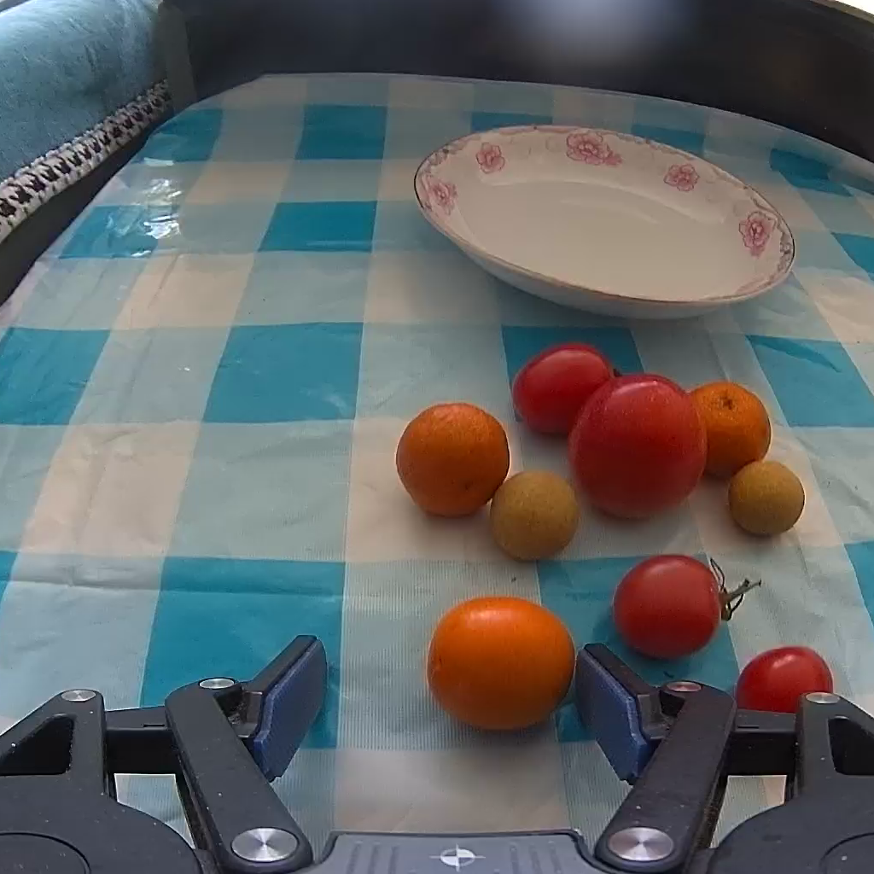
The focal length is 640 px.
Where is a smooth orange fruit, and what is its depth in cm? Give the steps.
Position in the image: (502, 664)
Endpoints: (501, 596), (501, 731)
Span in pixels = 731 - 596 = 135 px
True span ≈ 3.2 cm
Depth = focal length * true span / span in pixels = 640 * 3.2 / 135 = 15.2 cm
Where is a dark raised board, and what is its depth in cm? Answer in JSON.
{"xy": [544, 26], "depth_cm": 32.2}
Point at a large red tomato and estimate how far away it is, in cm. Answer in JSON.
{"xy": [638, 445], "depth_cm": 17.6}
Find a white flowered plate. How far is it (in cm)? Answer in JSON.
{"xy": [758, 231], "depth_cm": 27.1}
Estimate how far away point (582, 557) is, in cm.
18.8
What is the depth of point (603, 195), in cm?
31.2
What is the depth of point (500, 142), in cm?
30.9
